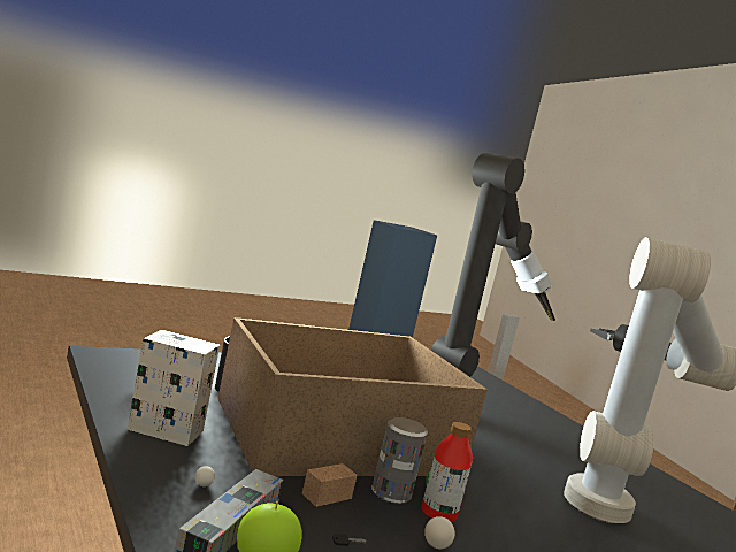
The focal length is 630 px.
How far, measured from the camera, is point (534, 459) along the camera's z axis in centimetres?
132.0

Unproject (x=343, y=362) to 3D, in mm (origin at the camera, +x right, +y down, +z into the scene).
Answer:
(-52, 184, 1342)

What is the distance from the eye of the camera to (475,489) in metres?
1.121

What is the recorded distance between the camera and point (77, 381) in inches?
47.84

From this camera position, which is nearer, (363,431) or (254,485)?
(254,485)

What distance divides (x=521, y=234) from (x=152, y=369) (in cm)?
104.1

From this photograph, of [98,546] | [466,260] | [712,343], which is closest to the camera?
[712,343]

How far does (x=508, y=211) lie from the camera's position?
1.526 m

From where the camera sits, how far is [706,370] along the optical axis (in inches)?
50.73

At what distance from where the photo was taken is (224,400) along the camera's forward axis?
47.58 inches

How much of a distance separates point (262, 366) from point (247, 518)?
11.77 inches

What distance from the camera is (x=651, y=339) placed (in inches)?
42.52

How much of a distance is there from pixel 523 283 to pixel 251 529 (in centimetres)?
119.6

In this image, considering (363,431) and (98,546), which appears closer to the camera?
(363,431)

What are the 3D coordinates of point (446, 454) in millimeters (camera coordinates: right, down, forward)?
(121, 276, 976)

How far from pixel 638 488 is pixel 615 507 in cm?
23.1

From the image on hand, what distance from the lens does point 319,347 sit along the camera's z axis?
1.311 metres
